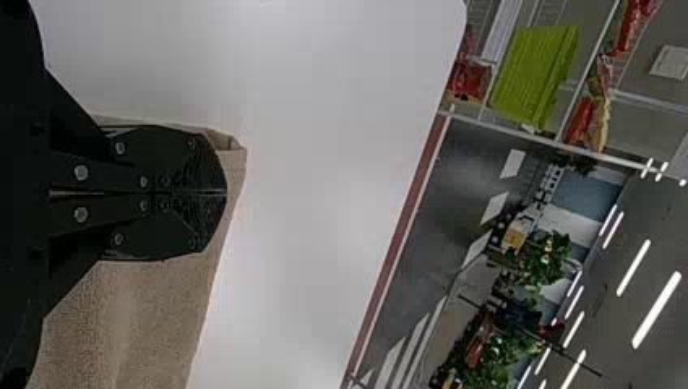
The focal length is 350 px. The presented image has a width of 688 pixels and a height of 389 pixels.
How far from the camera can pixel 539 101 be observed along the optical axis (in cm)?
122.4

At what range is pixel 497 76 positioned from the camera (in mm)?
1324

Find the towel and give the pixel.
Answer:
[146,316]

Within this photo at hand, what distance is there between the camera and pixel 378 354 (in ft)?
14.067

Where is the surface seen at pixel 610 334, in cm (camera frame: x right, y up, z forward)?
(492.4, -262.4, 641.9)

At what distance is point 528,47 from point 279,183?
125.7 cm

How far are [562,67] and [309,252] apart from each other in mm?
1220

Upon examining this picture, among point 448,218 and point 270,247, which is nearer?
point 270,247

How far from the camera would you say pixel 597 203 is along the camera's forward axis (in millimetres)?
12431

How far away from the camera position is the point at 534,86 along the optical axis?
122.6 cm

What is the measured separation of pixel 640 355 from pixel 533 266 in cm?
348.5

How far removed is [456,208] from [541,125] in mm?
3397

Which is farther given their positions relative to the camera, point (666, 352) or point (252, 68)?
point (666, 352)

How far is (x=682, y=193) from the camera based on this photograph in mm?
6370

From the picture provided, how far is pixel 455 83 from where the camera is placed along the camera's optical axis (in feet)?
4.738

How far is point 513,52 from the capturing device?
1267 mm

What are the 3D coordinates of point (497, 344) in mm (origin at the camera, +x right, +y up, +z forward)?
(4589, -4553, 10462)

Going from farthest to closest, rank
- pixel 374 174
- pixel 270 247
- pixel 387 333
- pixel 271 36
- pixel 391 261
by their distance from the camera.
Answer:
pixel 387 333 → pixel 391 261 → pixel 374 174 → pixel 270 247 → pixel 271 36
